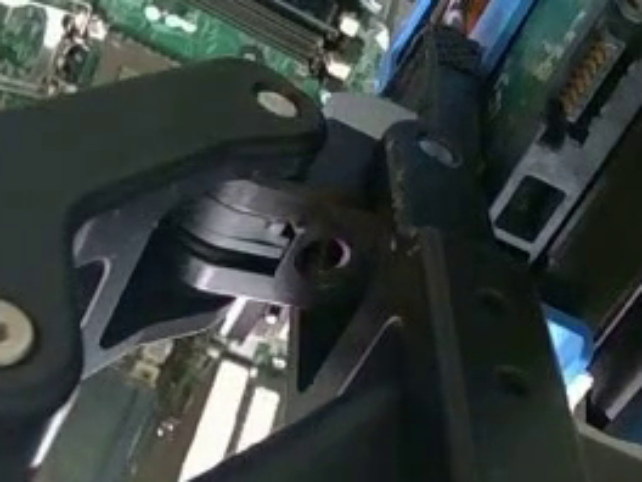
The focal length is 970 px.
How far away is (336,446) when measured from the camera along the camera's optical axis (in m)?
0.078

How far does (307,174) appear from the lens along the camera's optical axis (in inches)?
4.67

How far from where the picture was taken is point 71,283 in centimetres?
7.9

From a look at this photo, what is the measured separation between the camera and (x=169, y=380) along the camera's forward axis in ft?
1.639

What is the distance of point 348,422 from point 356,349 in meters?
0.020

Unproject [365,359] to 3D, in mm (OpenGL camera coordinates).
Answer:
(5, -11, -96)

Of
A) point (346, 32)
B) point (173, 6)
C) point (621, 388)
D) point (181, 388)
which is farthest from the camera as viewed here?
point (181, 388)

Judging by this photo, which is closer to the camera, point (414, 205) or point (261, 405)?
point (414, 205)

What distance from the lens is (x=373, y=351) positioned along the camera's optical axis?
9.5cm

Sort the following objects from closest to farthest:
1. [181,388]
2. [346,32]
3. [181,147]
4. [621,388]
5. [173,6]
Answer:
[181,147]
[621,388]
[346,32]
[173,6]
[181,388]

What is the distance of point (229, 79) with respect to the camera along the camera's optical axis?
0.370 feet

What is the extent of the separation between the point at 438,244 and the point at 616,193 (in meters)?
0.041

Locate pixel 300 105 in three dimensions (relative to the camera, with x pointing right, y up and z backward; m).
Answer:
(-0.002, 0.016, -0.117)

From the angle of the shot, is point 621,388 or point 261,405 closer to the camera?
point 621,388

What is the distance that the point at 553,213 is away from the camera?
127 mm

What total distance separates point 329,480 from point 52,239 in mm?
29

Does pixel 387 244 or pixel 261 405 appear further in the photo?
pixel 261 405

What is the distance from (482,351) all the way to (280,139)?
1.55 inches

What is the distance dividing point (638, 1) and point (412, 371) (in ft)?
0.192

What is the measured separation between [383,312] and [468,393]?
0.021m

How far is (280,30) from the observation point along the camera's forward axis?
414 millimetres

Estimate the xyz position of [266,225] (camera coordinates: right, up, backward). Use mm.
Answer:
(-6, 2, -115)

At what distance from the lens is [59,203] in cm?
8.5
